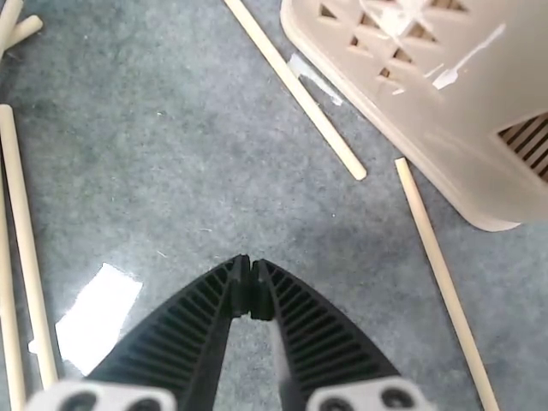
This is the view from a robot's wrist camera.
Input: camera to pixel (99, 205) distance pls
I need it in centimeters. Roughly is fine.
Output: 17 cm from the camera.
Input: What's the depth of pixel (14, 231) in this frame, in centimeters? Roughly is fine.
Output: I'd estimate 17 cm.
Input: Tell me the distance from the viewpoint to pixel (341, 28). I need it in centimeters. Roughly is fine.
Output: It's 14 cm away.
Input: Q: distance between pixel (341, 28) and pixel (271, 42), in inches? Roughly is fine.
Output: approx 2 in
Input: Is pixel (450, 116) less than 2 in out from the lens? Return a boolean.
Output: false
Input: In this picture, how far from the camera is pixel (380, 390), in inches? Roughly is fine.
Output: Around 3 in.
